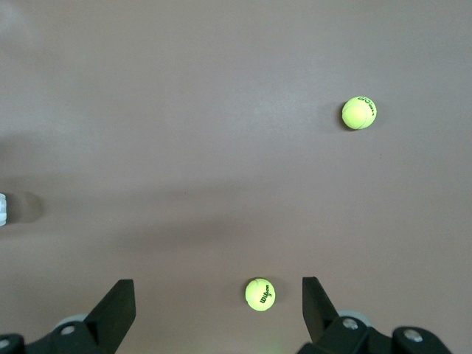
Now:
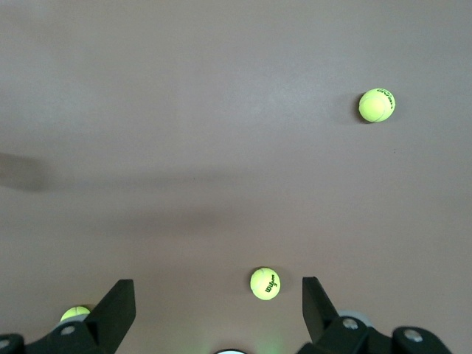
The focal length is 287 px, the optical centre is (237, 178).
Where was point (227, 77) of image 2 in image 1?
[212, 93]
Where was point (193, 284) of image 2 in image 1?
[189, 297]
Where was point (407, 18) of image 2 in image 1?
[382, 29]
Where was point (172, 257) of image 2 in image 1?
[166, 271]
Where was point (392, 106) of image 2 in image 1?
[374, 113]
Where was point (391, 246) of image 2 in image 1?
[383, 251]
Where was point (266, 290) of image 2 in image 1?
[261, 301]
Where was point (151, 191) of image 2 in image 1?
[143, 207]
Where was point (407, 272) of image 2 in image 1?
[402, 276]
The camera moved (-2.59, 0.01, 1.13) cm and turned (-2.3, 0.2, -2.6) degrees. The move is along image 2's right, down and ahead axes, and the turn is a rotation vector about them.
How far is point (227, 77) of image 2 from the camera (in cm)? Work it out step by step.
In image 1: (212, 93)
Lens distortion: small
With the camera's turn undone = (212, 93) rotated by (2.3, -0.2, 2.6) degrees = (215, 79)
Parallax in x = 215 − 227 = -12 px
Pixels from centre = 215 − 237 = -22 px
Depth = (focal length × move right − pixels from centre × move ahead) / parallax = (287 × (-2.59) − (-22) × 1.13) / (-12) = (-743.33 − (-24.86)) / (-12) = -718.47 / (-12) = 59.9 cm
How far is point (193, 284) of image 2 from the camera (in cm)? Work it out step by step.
In image 1: (189, 297)
Lens distortion: small
With the camera's turn undone = (189, 297) rotated by (2.3, -0.2, 2.6) degrees = (184, 282)
Parallax in x = 184 − 193 = -9 px, too small to triangulate
Estimated depth ≈ 69.2 cm
